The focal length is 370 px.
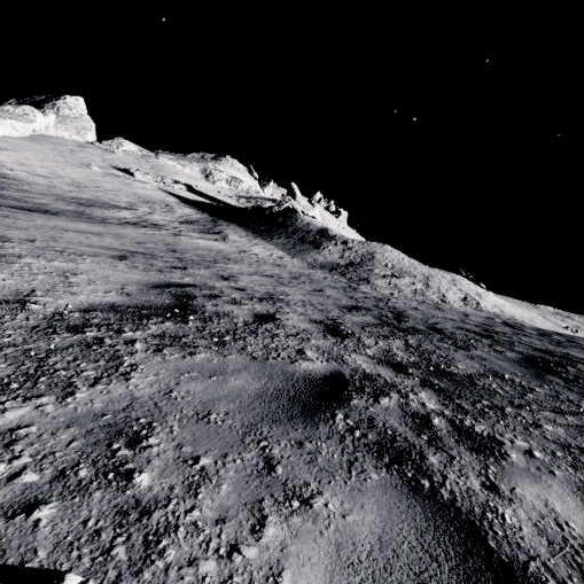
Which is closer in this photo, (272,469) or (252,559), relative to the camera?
(252,559)

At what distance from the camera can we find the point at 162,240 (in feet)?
48.0

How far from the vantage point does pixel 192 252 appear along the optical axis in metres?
12.8

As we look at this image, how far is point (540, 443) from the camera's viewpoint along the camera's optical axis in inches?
101

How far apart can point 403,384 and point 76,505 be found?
2760mm

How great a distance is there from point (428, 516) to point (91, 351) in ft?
8.50

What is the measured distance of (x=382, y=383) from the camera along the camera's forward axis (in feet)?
11.0

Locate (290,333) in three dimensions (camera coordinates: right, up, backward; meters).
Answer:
(0.00, -0.52, -4.59)

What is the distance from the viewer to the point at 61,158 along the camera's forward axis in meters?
31.6

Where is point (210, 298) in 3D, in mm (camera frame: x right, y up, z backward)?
(-1221, -111, -5720)

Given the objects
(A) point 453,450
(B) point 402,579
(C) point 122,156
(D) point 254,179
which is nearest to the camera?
(B) point 402,579

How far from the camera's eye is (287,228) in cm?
2735

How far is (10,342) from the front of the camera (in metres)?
2.87

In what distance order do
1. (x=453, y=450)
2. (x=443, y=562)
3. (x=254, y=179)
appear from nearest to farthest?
(x=443, y=562)
(x=453, y=450)
(x=254, y=179)

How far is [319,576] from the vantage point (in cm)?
127

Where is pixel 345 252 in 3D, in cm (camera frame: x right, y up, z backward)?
(354, 249, -2351)

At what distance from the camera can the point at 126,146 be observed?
152ft

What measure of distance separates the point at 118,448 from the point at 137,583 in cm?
76

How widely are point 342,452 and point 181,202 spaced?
33.7 m

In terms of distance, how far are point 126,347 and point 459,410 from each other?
2865 mm

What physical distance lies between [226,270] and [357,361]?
7342 millimetres

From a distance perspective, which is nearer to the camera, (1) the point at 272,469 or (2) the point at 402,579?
(2) the point at 402,579

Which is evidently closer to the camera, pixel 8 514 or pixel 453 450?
pixel 8 514
